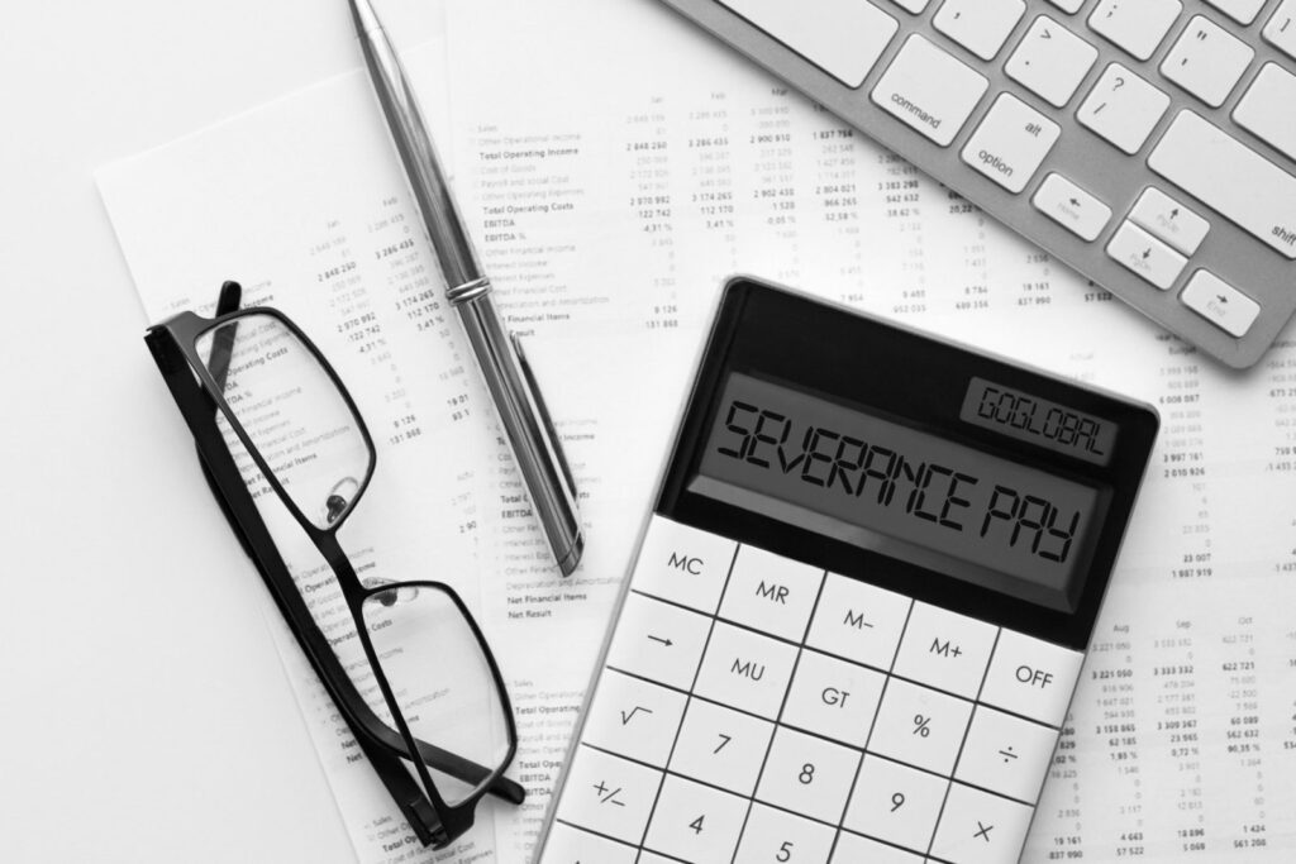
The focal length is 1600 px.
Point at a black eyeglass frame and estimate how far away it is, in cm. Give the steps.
Pixel: (356, 593)
Opposite edges: (176, 318), (465, 830)
Size in the image = √((465 − 176)² + (830 − 318)²) = 588 px
Actual size ≈ 13.5 cm
Distance = focal length × actual size ÷ size in the image = 1600 × 13.5 ÷ 588 = 36.7 cm
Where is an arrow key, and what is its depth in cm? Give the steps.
Pixel: (1146, 256)
Opposite edges: (1115, 235), (1178, 277)
Size in the image = √((1178 − 1115)² + (277 − 235)²) = 76 px
Actual size ≈ 1.7 cm
Distance = focal length × actual size ÷ size in the image = 1600 × 1.7 ÷ 76 = 35.8 cm
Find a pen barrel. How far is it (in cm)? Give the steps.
Pixel: (522, 421)
Opposite edges: (470, 283), (576, 563)
Size in the image = √((576 − 470)² + (563 − 283)²) = 299 px
Actual size ≈ 6.8 cm
Distance = focal length × actual size ÷ size in the image = 1600 × 6.8 ÷ 299 = 36.4 cm
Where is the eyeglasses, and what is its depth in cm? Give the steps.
Pixel: (320, 485)
Opposite edges: (193, 314), (472, 822)
Size in the image = √((472 − 193)² + (822 − 314)²) = 580 px
Actual size ≈ 13.5 cm
Distance = focal length × actual size ÷ size in the image = 1600 × 13.5 ÷ 580 = 37.2 cm
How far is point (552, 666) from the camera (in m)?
0.371
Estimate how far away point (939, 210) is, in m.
0.372
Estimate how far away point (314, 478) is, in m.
0.375
